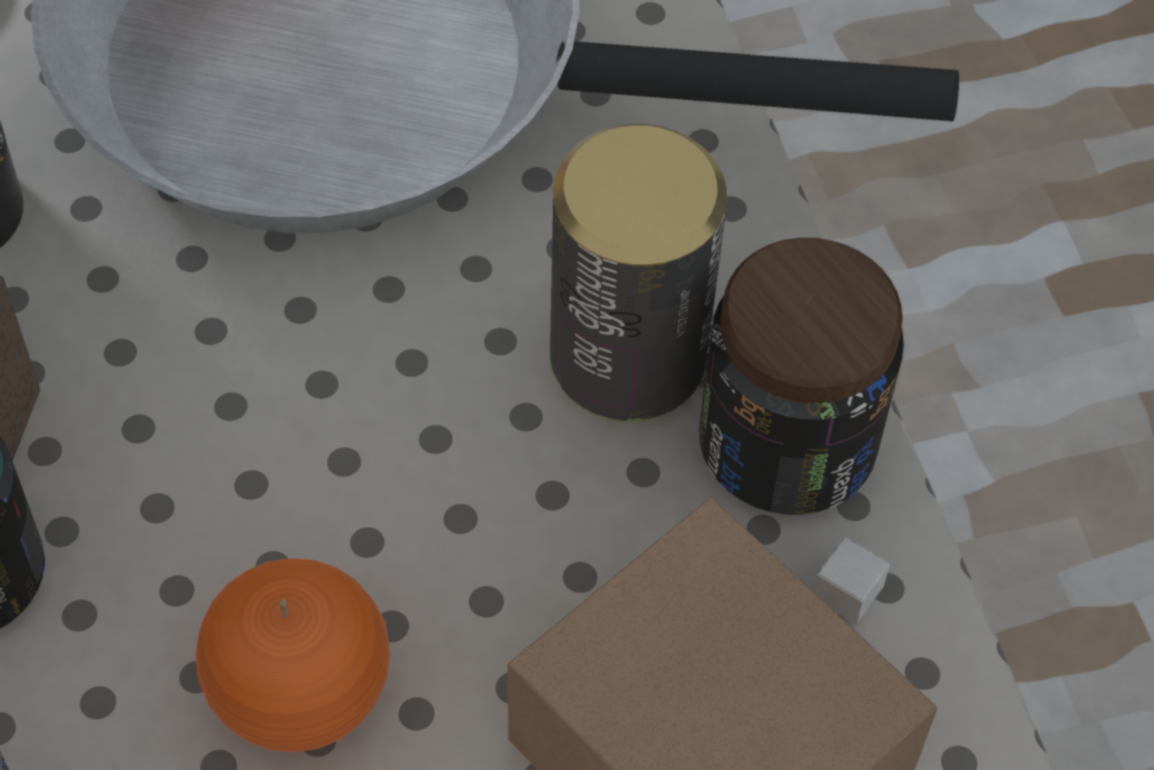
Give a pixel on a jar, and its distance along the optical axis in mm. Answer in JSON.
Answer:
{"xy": [801, 375], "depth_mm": 873}

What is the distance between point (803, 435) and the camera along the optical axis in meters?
0.896

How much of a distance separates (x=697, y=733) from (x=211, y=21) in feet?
1.433

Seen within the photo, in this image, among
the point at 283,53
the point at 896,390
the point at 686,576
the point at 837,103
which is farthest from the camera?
the point at 896,390

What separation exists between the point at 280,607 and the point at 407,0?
1.163 ft

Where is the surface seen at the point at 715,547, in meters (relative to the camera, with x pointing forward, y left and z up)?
(0.869, -0.051, -0.060)

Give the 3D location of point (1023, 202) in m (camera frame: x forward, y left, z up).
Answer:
(2.001, -0.379, 0.155)

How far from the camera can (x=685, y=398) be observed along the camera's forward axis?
977 millimetres

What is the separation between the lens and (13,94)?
3.484 feet

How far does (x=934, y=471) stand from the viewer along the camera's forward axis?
186.1 centimetres

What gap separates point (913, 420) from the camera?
1.885 m

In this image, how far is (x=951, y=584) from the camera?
0.942m

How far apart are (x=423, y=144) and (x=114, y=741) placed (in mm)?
304

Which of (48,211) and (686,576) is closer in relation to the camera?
(686,576)

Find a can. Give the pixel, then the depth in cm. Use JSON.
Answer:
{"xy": [634, 270], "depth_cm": 88.0}

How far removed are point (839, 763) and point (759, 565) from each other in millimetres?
81

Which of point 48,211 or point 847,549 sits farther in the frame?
point 48,211

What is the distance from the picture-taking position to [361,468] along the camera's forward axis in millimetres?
964

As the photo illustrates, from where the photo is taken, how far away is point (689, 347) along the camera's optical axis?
941 mm
